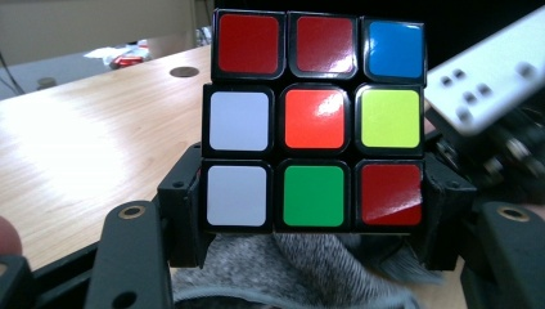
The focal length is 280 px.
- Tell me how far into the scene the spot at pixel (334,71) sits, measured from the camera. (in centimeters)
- 8.0 centimeters.
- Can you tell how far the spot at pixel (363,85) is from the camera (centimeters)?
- 8.0 centimeters.
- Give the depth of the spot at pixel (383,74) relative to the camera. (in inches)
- 3.2 inches.
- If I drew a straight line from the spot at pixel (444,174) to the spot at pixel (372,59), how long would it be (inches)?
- 1.5 inches.
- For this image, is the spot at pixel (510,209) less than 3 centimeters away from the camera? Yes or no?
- No.
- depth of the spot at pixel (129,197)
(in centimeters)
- 25.0 centimeters.
